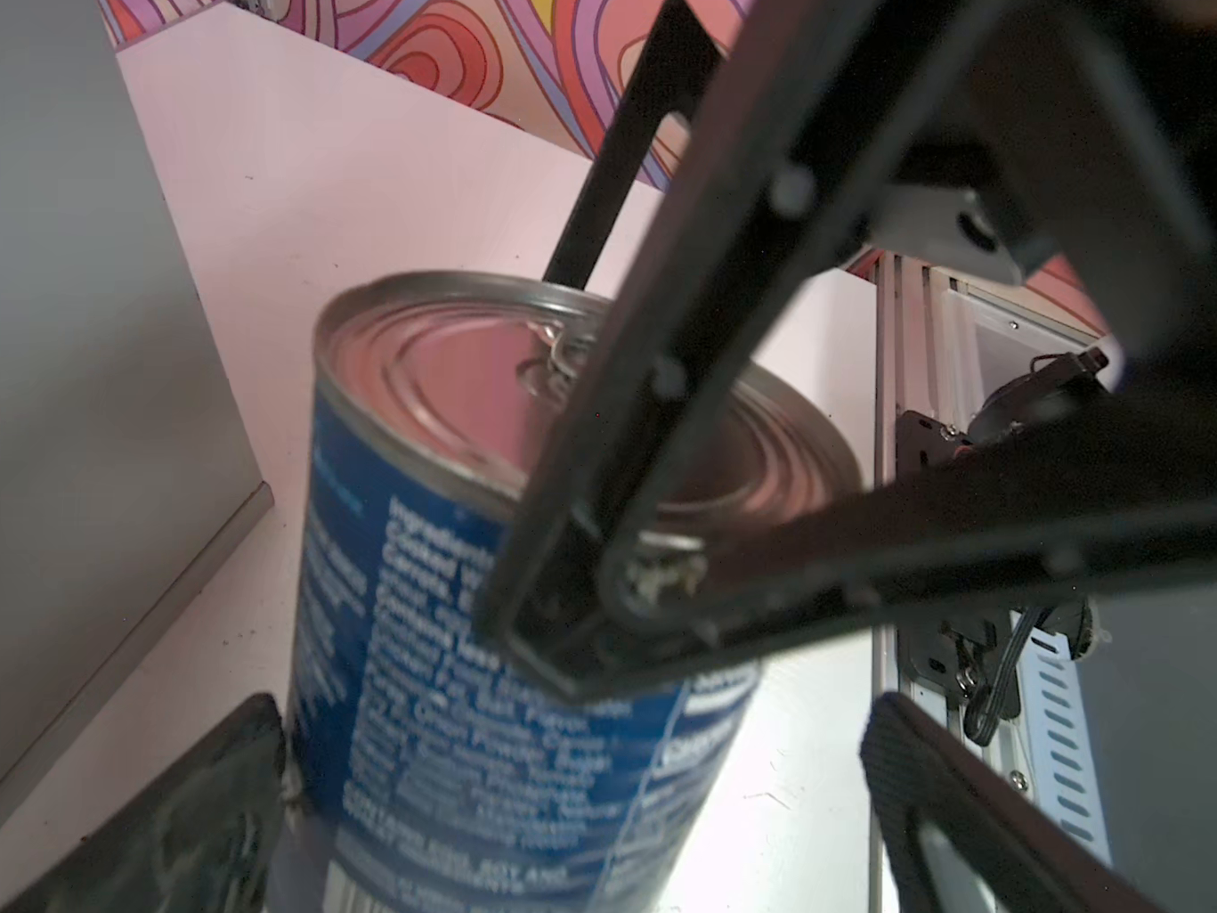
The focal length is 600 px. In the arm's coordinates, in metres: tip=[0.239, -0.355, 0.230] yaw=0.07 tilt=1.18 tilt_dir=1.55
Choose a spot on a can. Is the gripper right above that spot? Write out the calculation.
Can: pixel (484, 806)
Spot straight below the gripper: (571, 735)
Error right in the picture: about -0.014 m
Error up in the picture: about -0.011 m
Picture right, in the arm's axes = (cos(yaw), sin(yaw)) = (cos(0.07), sin(0.07)) = (0.998, 0.070)
Picture up, in the arm's axes = (-sin(yaw), cos(yaw)) = (-0.070, 0.998)
Move = error right * picture right + error up * picture up = -0.014 * (0.998, 0.070) + (-0.011) * (-0.070, 0.998) = (-0.013, -0.012) m
Target = tip + move = (0.239, -0.355) + (-0.013, -0.012) = (0.226, -0.367) m
Distance to move = sqrt((-0.013)^2 + (-0.012)^2) = 0.018 m
Lined up (within 0.02 m)? 0.018 < 0.02, so yes
